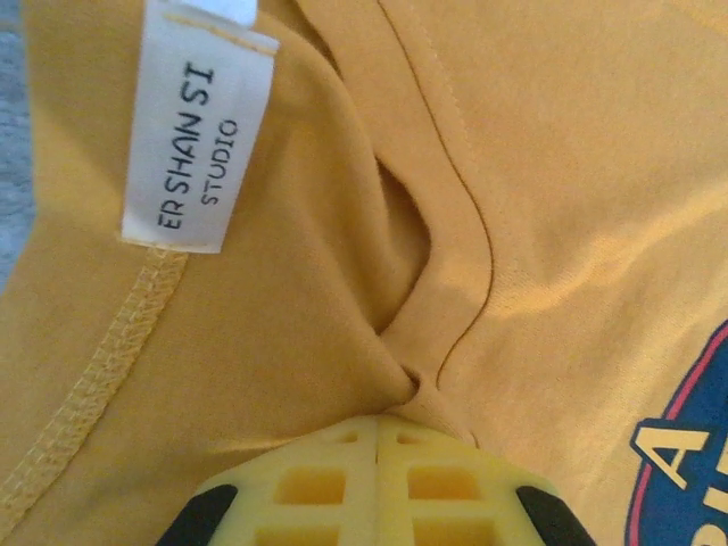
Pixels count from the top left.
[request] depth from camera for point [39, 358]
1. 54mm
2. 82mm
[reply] 2.
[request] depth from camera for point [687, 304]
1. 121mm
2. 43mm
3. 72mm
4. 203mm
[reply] 1.
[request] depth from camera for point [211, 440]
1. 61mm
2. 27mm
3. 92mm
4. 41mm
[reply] 3.
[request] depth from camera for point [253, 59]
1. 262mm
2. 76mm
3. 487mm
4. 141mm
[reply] 2.
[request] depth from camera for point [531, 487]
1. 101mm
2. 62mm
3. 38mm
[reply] 2.
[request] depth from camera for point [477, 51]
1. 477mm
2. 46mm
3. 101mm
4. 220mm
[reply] 3.
